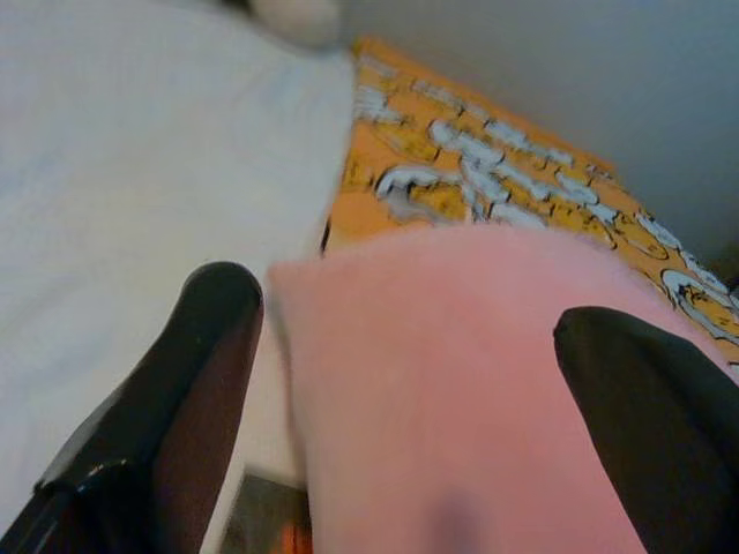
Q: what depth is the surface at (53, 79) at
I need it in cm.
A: Approximately 50.4 cm.
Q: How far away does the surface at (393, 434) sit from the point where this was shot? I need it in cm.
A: Approximately 20.6 cm.
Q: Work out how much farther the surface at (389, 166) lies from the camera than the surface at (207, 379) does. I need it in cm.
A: Approximately 60.2 cm.
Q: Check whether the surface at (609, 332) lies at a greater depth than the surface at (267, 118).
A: No.
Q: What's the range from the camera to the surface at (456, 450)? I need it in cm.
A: Approximately 18.7 cm.
